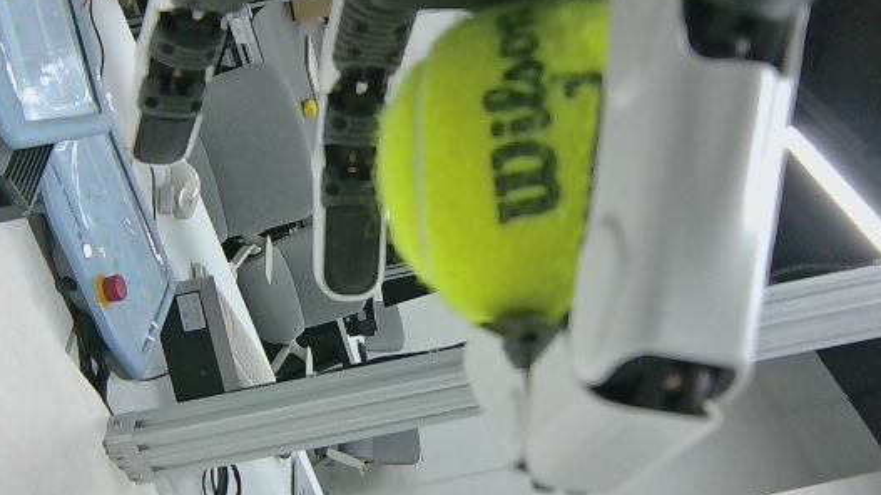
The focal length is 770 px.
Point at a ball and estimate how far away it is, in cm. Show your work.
Pixel: (504, 161)
Endpoints: (465, 319), (502, 5)
Apparent size = sqrt((502 - 465)**2 + (319 - 5)**2) = 316 px
Real size ~ 4.6 cm
Depth = focal length * real size / apparent size = 770 * 4.6 / 316 = 11.2 cm
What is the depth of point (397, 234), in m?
0.126
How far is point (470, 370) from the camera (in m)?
0.120
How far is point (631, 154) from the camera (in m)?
0.080
